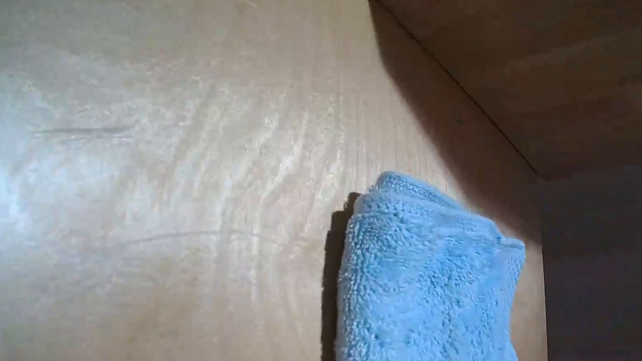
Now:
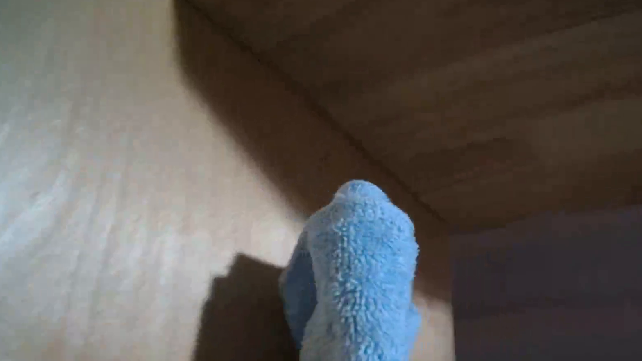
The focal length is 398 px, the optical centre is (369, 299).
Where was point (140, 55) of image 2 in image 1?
[360, 50]
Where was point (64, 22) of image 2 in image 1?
[316, 25]
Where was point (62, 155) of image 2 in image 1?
[336, 135]
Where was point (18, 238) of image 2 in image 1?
[325, 197]
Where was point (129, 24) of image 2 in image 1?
[350, 24]
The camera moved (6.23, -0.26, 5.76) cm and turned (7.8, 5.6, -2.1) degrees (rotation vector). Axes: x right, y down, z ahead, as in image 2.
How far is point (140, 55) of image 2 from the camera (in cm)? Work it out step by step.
In image 1: (360, 50)
Lens distortion: too large to triangulate
Depth ≈ 12.4 cm
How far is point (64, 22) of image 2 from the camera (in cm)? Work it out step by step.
In image 1: (316, 25)
Lens distortion: too large to triangulate
Depth ≈ 10.0 cm
